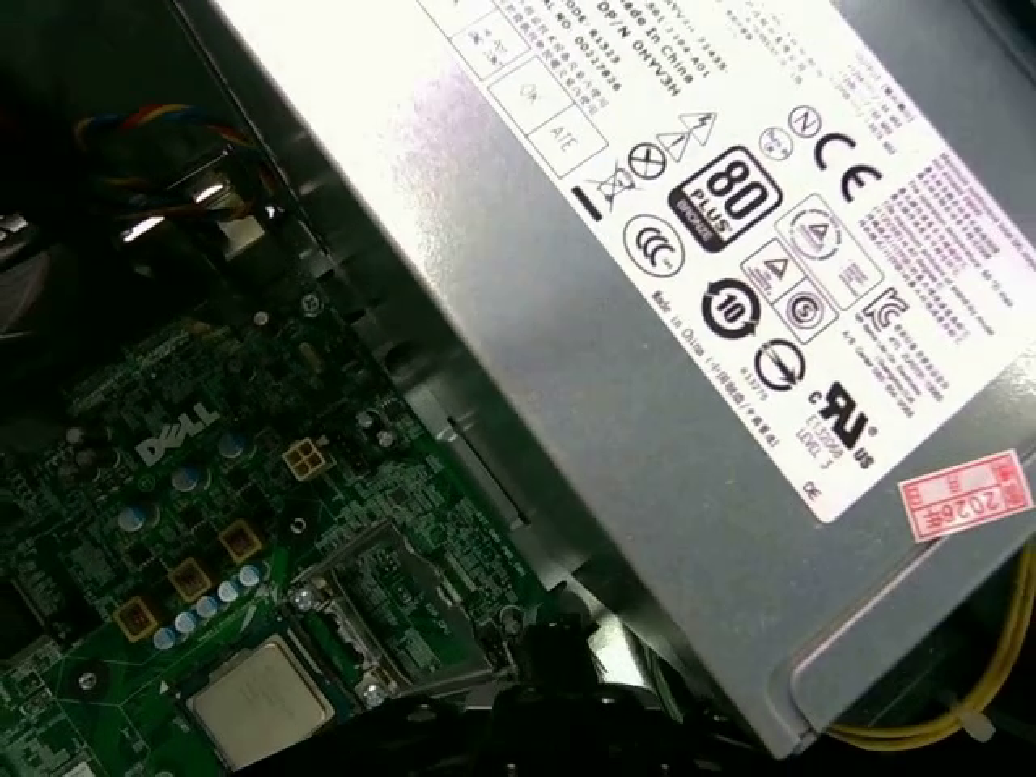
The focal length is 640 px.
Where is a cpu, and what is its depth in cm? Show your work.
Pixel: (261, 701)
Opposite edges: (210, 738), (308, 672)
Size in the image = √((308 - 210)² + (738 - 672)²) = 118 px
True size ≈ 3.3 cm
Depth = focal length · true size / size in the image = 640 · 3.3 / 118 = 17.9 cm
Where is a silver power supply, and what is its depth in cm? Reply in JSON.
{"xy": [648, 243], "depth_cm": 7.2}
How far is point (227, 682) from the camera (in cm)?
18.6
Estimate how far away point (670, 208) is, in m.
0.072
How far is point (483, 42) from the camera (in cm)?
7.3
